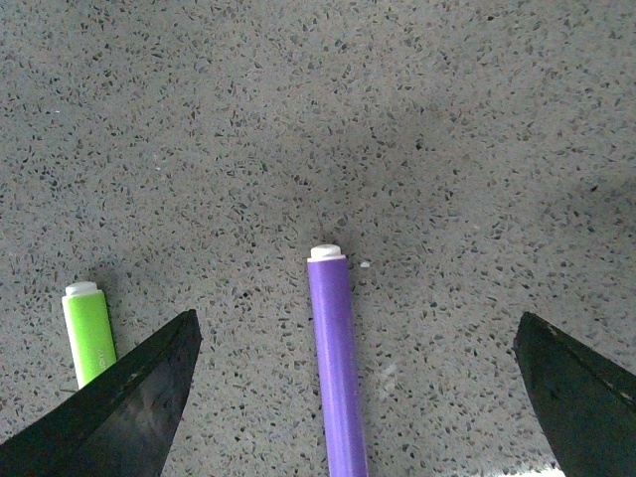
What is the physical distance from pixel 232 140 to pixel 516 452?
0.562 ft

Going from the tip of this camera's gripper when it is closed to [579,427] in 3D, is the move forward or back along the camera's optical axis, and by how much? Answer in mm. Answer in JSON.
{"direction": "back", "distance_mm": 22}

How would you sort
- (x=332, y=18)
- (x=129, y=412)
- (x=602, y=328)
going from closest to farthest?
1. (x=129, y=412)
2. (x=602, y=328)
3. (x=332, y=18)

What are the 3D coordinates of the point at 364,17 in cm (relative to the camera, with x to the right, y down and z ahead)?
(2.0, -9.8, 17.1)

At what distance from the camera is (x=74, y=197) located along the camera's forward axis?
0.18 meters

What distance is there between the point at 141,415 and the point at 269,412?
0.10 meters

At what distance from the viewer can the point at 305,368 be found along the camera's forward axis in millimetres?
163

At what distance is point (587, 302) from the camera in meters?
0.15

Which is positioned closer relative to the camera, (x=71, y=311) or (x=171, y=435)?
(x=171, y=435)

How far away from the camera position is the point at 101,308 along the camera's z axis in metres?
0.17

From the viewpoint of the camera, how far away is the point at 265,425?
163mm

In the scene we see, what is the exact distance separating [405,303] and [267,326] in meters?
0.06

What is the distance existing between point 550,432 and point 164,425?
8.5 cm

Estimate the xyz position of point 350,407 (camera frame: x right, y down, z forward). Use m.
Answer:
(0.013, 0.063, 0.153)

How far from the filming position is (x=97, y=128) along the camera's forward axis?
180mm

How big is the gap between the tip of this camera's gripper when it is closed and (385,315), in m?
0.06

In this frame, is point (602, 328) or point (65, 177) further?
point (65, 177)

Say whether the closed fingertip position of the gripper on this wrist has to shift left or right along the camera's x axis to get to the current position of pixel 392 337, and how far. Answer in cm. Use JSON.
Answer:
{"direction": "right", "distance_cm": 2.1}

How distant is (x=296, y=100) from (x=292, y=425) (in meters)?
0.14

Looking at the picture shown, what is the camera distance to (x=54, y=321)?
0.18 m

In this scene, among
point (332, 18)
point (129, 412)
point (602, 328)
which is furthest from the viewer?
point (332, 18)

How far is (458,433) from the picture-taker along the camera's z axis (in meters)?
0.15

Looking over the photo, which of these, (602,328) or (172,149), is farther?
(172,149)

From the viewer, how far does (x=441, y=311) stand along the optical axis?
15.9cm

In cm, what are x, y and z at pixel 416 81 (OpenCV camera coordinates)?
(4.2, -6.8, 16.6)

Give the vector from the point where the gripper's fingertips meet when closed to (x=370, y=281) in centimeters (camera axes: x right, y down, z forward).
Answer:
(1.3, -0.6, 6.1)

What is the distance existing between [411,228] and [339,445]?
9.0 cm
